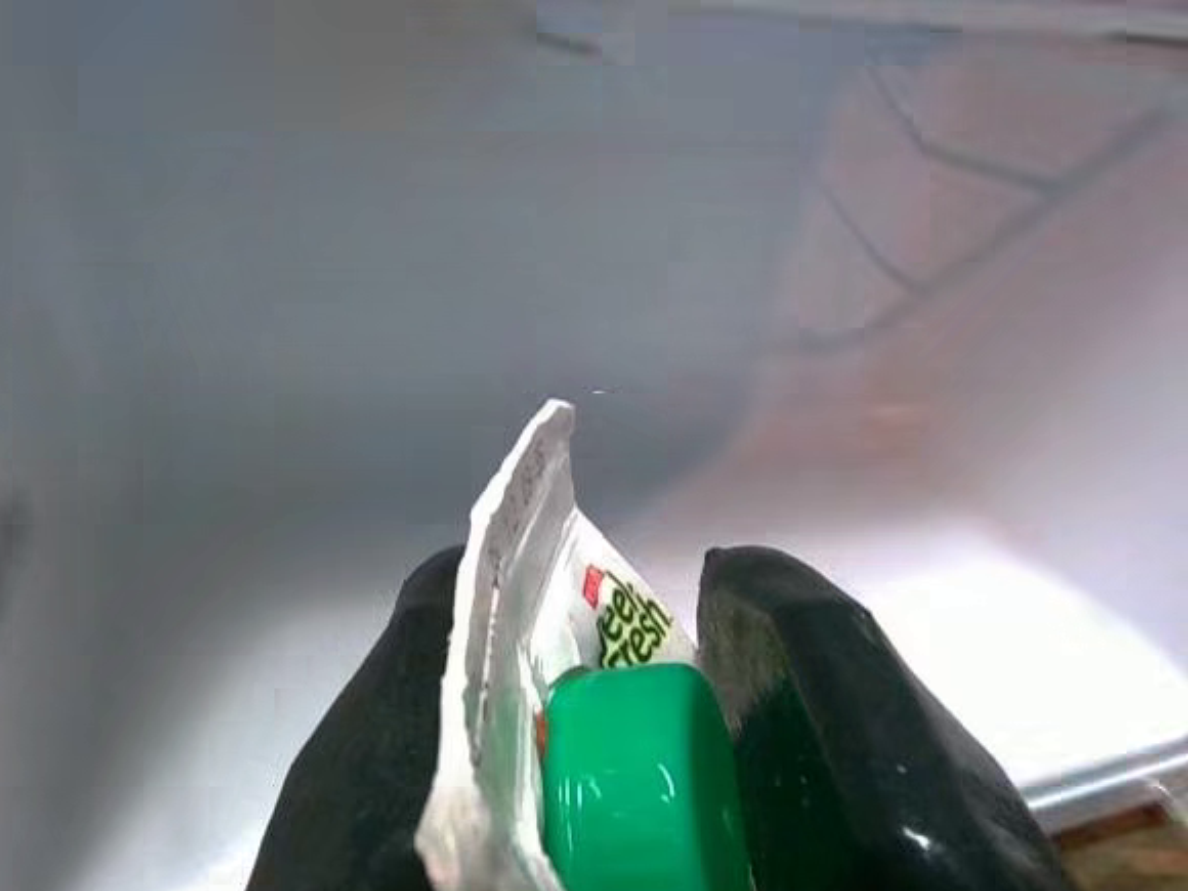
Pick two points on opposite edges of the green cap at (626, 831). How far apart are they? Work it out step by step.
True size ~ 1.7 cm
Endpoints: (546, 843), (739, 816)
Apparent size = sqrt((739 - 546)**2 + (843 - 816)**2) = 195 px
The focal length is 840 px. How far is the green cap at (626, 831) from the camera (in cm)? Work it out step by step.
Distance from the camera = focal length * true size / apparent size = 840 * 1.7 / 195 = 7.3 cm
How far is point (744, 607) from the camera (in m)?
0.08
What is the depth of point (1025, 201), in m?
0.31
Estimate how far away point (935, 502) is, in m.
0.35
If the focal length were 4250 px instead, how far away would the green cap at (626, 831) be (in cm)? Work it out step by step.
Distance from the camera = focal length * true size / apparent size = 4250 * 1.7 / 195 = 37.1 cm
